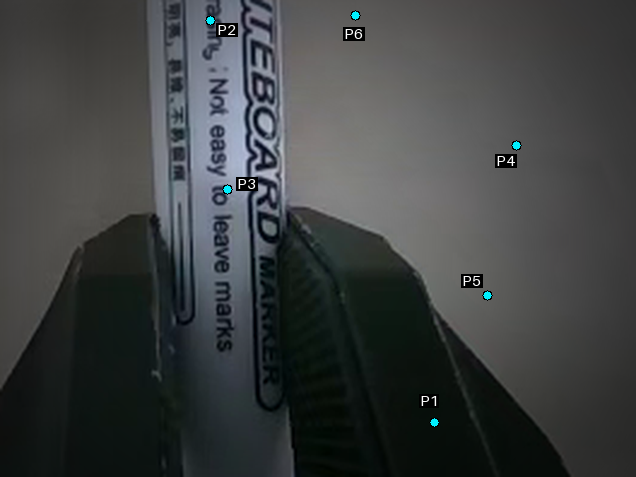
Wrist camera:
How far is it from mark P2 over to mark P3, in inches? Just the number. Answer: 0.6
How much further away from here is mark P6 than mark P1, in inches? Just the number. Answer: 1.5
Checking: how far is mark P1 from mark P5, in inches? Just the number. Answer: 1.7
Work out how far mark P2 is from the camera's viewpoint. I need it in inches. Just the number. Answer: 3.6
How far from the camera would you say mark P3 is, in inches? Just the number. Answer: 3.6
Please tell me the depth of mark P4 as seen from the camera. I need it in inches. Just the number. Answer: 4.4
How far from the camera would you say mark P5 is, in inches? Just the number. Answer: 4.4
